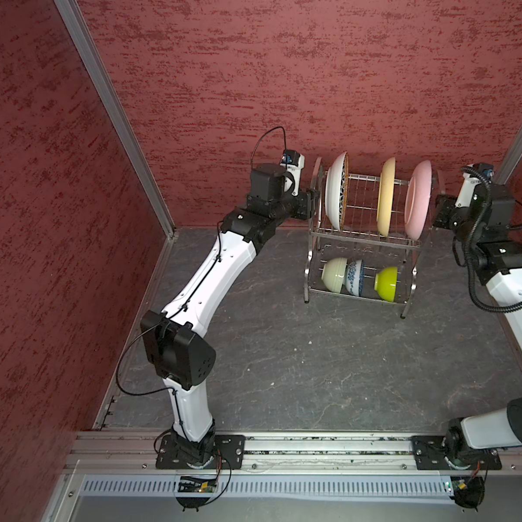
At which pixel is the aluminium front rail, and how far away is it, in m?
(277, 465), 0.745 m
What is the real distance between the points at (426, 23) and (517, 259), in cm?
59.7
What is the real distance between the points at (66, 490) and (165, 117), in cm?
96.8
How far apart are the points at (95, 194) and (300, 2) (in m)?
0.692
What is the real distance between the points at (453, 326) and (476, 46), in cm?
76.2
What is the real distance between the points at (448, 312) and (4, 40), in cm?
123.7
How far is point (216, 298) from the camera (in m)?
0.517
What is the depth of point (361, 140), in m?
0.971
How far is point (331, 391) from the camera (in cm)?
85.2
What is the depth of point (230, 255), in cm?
53.4
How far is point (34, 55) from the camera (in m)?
0.648
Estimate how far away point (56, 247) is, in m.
0.706
